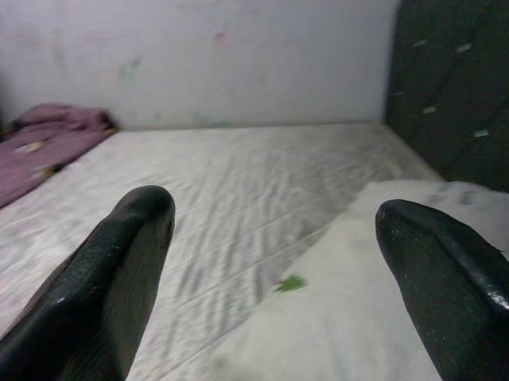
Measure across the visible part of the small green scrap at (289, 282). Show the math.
True size ≈ 3.9 cm
Edge pixels: (277, 287), (304, 278)
Size in pixels = sqrt((304 - 277)^2 + (287 - 278)^2) = 28 px
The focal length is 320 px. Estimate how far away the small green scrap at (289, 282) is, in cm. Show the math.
Depth = focal length * true size / size in pixels = 320 * 3.9 / 28 = 44.6 cm
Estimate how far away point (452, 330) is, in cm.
6.7
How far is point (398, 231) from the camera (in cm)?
9.0
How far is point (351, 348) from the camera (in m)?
0.33
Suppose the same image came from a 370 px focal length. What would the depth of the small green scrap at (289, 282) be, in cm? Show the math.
Depth = focal length * true size / size in pixels = 370 * 3.9 / 28 = 51.5 cm
